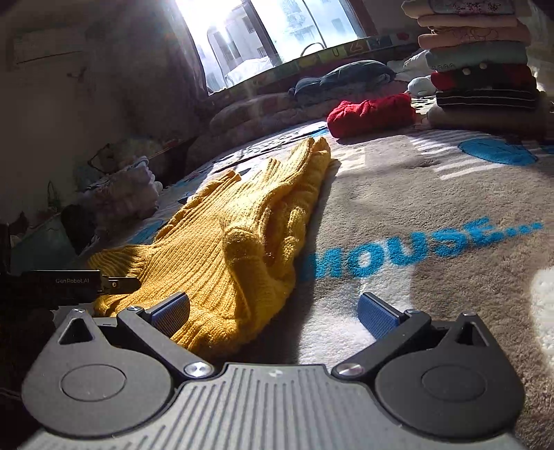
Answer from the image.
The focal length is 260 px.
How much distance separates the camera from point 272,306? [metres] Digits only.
0.146
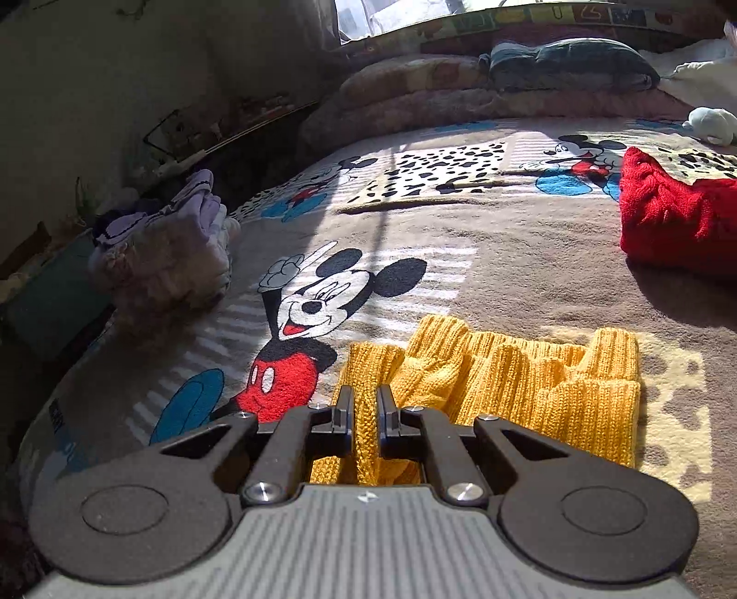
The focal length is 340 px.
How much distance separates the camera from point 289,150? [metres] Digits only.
1.534
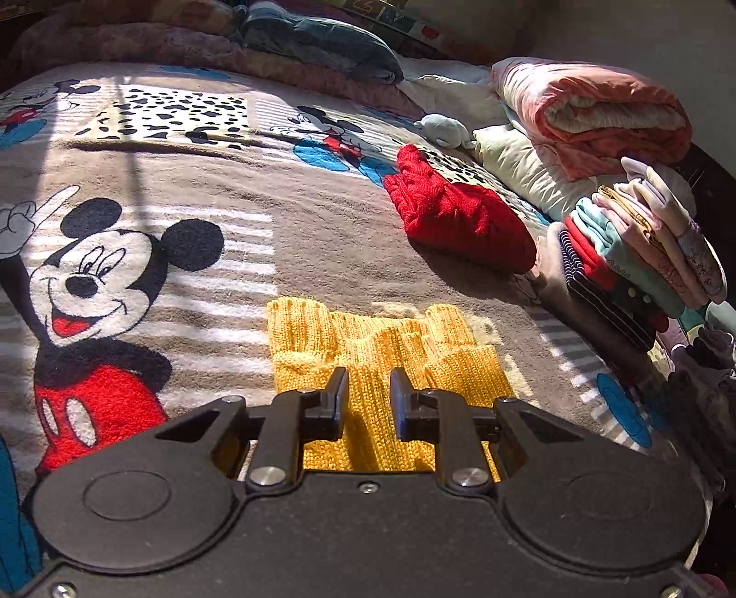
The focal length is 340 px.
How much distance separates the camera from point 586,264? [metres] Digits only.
0.417
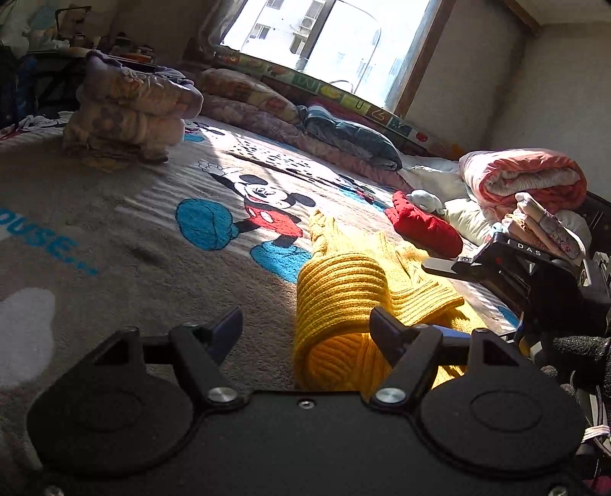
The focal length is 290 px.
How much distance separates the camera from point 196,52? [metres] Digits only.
1.384
